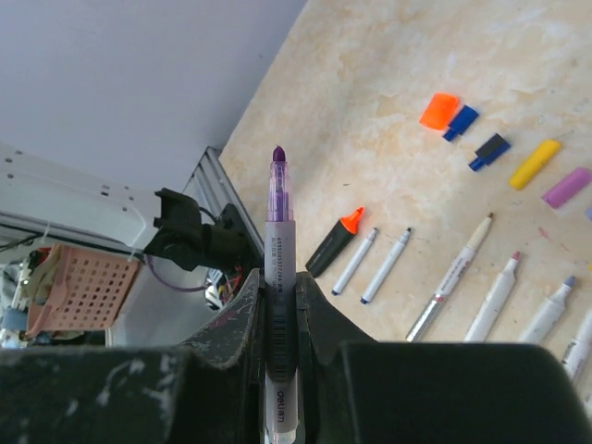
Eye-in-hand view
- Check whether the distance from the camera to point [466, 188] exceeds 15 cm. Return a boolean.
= true
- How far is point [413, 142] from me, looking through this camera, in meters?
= 0.369
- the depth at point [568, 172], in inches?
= 10.1
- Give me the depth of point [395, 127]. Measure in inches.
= 15.5
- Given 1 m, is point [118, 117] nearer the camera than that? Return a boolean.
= true
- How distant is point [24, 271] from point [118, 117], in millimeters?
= 875
